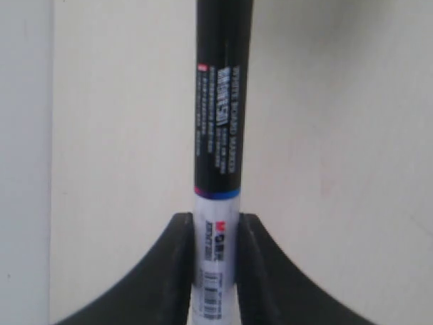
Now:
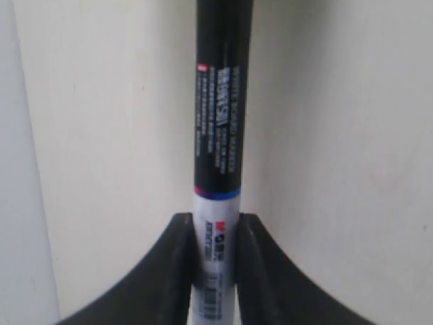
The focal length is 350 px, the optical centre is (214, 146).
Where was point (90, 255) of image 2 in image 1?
out of view
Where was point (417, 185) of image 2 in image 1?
out of view
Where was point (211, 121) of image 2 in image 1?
moved
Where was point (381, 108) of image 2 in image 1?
out of view
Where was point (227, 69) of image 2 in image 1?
moved
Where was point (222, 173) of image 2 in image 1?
moved
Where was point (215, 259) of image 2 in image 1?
moved
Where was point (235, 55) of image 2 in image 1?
moved
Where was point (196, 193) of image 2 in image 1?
moved
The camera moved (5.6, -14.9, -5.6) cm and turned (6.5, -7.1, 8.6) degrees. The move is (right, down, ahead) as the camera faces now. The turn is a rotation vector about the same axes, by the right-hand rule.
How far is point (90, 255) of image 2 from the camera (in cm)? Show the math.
Same point in image 1: out of view, so can't triangulate
Depth by eye ≈ 25.7 cm
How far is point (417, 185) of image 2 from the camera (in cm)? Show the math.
Same point in image 1: out of view, so can't triangulate
Depth by eye ≈ 9.8 cm
